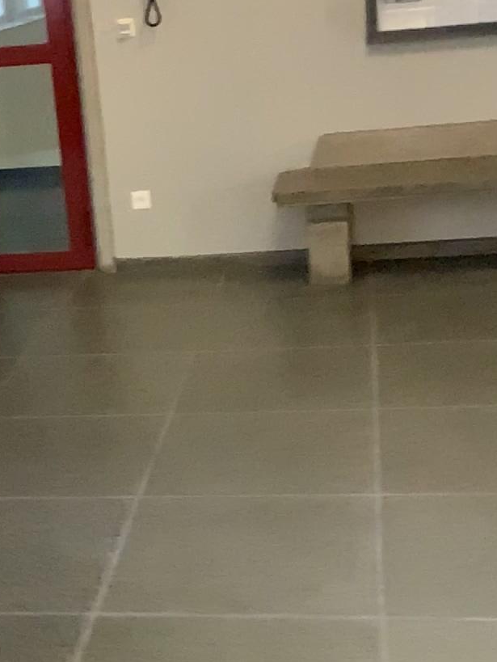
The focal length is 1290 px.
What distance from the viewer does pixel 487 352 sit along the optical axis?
4.63 metres

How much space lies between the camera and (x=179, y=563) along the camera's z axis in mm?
3292

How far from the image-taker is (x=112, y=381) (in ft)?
15.2

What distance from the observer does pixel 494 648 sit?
9.33ft

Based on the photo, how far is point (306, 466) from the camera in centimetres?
381

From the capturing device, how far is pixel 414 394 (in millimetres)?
4303

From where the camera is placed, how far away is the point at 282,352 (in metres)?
4.80
